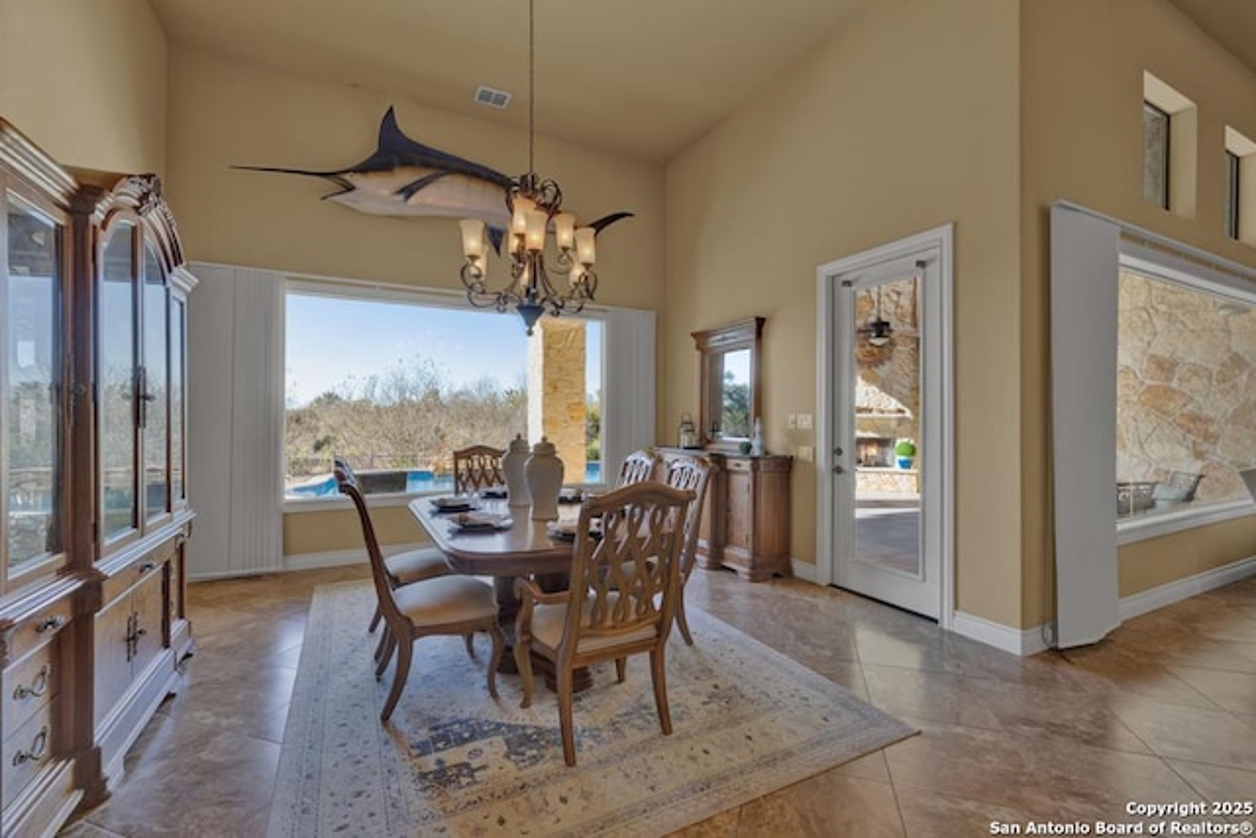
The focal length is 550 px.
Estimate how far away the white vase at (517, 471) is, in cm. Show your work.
Edges: (517, 433), (517, 508)
Physical size ≈ 41.4 cm
Apparent size = 508 − 433 = 75 px
Depth = focal length × physical size ÷ apparent size = 550 × 41.4 ÷ 75 = 303.6 cm
